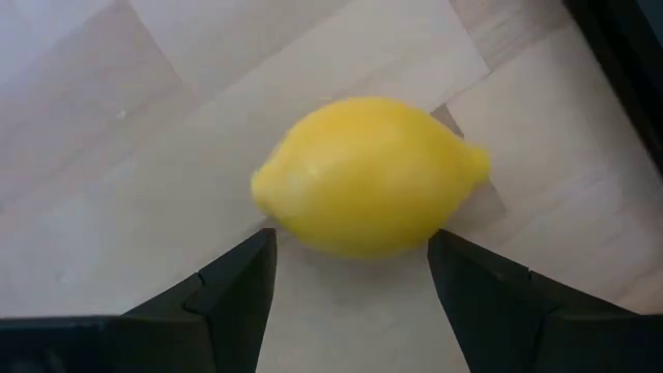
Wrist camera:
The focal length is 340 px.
Going by depth from the camera, is the surface at 416,213 the nearer one relative to the surface at 416,309? Yes.
Let me know the depth of the surface at 481,305. Use inches. Tell me briefly. The camera is 3.1 inches from the surface at 481,305.
What depth does the camera see the surface at 310,267 at, in inches? Tell me briefly. 4.7 inches from the camera.
The surface at 336,182 to the surface at 167,151, how far, in inches? Tell me briefly. Close to 2.5 inches.
Is the camera closer to the surface at 336,182 than to the surface at 207,324? No.
Camera-to-surface at 167,151 range, in inches? Tell me briefly. I'd say 4.6 inches.
